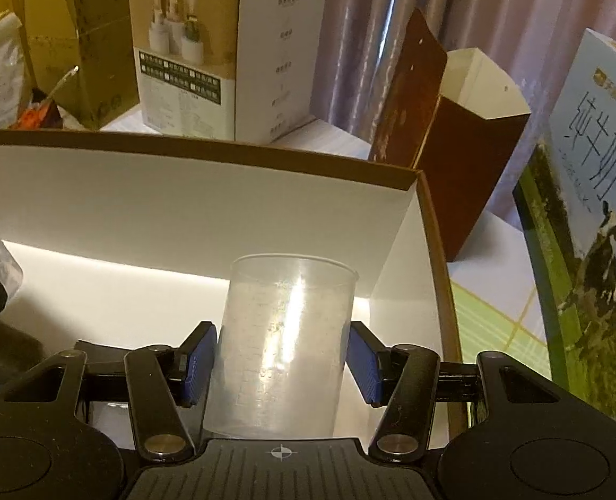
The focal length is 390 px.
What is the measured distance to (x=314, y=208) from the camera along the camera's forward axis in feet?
0.715

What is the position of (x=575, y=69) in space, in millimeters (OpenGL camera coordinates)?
(240, 155, -265)

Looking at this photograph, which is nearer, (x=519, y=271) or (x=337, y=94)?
(x=519, y=271)

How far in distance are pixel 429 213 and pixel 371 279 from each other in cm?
9.2

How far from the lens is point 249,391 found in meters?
0.116

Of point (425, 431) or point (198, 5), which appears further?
point (198, 5)

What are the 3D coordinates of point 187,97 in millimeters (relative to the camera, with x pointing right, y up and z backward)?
(-107, 137, -326)

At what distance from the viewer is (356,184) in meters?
0.204

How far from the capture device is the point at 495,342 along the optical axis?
0.272m

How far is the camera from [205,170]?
20.3 centimetres

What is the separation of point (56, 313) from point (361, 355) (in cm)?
22.8

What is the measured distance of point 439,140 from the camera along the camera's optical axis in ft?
0.722

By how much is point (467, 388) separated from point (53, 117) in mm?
1025

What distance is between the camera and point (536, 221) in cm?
32.9

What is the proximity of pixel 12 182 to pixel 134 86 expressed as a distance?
917 millimetres

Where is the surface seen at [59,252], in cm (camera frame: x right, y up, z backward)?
(-19.4, -0.4, -26.8)

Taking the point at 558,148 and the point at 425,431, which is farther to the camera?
the point at 558,148

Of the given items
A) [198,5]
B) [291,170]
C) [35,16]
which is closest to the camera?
[291,170]

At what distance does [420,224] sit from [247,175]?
0.092 meters

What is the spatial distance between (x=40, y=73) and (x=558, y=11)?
1.378 m

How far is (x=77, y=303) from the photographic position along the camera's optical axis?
0.810 ft

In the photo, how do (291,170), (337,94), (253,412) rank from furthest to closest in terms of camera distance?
1. (337,94)
2. (291,170)
3. (253,412)

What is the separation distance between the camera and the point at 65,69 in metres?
0.791
